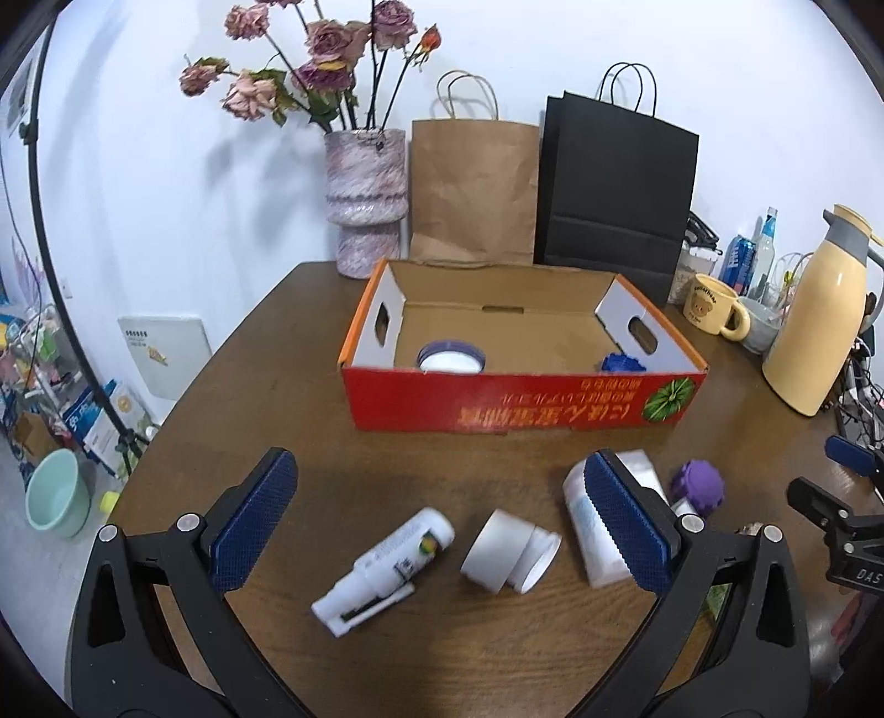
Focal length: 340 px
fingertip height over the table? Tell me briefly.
The tips are 4.4 in up.
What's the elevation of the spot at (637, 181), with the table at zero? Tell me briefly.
It's 8.1 in up.
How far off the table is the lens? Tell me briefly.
It's 8.5 in up.
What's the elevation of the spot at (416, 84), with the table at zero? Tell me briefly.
Its height is 12.8 in.
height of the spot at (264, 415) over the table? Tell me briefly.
It's 0.0 in up.
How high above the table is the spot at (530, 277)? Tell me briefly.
Its height is 2.1 in.
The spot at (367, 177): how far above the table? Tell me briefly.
It's 6.5 in up.
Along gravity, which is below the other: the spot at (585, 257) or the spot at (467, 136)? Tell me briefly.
It's the spot at (585, 257).
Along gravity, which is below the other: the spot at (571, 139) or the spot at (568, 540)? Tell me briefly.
It's the spot at (568, 540).
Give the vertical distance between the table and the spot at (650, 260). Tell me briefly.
Its height is 3.2 in.
